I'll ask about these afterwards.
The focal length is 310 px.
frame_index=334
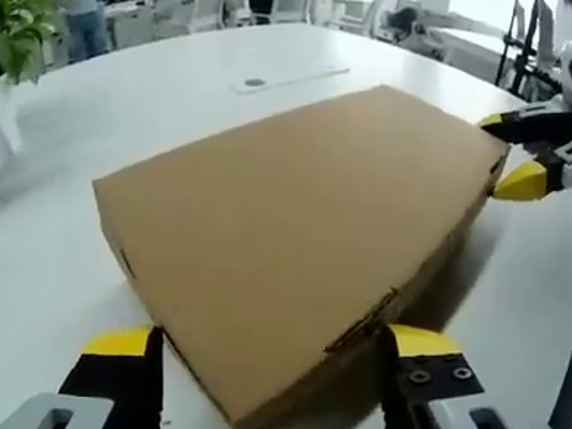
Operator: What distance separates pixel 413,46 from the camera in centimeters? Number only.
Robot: 375.9
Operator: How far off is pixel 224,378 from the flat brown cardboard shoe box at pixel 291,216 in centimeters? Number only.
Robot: 7.6
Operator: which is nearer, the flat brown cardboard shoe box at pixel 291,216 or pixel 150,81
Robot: flat brown cardboard shoe box at pixel 291,216
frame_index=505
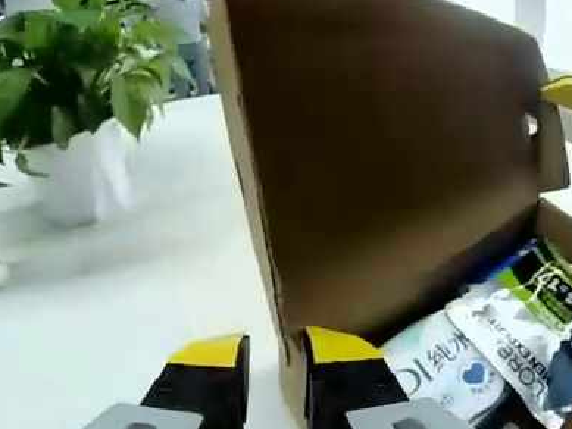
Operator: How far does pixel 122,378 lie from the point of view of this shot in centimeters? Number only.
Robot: 20.0
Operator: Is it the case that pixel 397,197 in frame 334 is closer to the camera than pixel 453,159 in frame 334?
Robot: yes
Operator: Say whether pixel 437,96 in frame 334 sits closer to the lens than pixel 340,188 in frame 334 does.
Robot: no
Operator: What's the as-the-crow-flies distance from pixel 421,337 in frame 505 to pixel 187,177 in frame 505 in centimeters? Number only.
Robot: 39.7
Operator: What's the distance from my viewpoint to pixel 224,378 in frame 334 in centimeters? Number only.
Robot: 8.9
